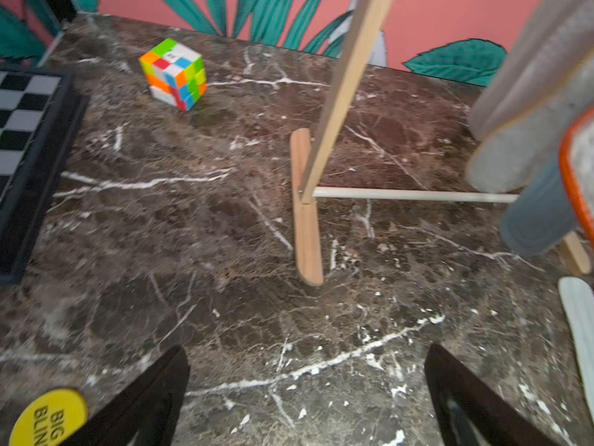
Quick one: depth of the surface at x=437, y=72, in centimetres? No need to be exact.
Approximately 55 cm.
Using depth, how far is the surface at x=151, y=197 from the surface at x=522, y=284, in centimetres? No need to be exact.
Straight line: 51 cm.
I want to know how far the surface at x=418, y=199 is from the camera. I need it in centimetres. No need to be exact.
That's 35 cm.
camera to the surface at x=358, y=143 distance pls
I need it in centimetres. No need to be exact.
41 cm or so.
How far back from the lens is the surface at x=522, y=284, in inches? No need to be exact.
Its depth is about 14 in.
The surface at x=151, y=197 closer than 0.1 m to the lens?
no
